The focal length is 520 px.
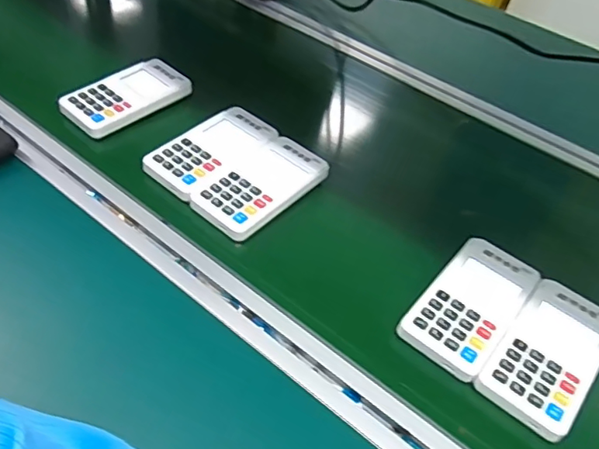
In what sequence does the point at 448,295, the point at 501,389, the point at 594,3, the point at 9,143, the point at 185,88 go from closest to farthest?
the point at 501,389 < the point at 448,295 < the point at 9,143 < the point at 185,88 < the point at 594,3

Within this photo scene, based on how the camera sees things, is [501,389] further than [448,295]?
No

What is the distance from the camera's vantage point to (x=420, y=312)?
0.433 metres

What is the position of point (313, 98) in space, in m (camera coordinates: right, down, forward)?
(0.022, -0.221, 0.946)

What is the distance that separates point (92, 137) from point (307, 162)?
0.229 meters

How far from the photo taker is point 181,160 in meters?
0.522

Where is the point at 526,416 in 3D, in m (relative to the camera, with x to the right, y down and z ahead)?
(0.168, 0.144, 0.390)

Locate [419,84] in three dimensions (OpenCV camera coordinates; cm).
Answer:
(17.2, -20.2, 78.5)

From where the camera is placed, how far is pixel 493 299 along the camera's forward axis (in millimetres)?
455

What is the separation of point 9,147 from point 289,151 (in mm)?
276

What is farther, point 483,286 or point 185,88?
point 185,88

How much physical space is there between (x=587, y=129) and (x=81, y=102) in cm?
155.4

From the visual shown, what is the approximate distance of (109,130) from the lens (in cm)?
55.9

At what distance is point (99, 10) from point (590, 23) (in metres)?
1.273

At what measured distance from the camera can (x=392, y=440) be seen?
14.69 inches

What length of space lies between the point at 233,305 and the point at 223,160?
163 mm

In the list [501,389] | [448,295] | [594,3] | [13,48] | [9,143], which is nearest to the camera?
[501,389]

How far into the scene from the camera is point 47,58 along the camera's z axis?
1210 mm

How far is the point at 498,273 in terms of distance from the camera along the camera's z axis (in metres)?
0.476

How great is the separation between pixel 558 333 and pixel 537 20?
55.29 inches

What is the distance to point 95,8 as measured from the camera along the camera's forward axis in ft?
3.534

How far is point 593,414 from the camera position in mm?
1277

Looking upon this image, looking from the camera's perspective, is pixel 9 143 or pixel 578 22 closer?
pixel 9 143
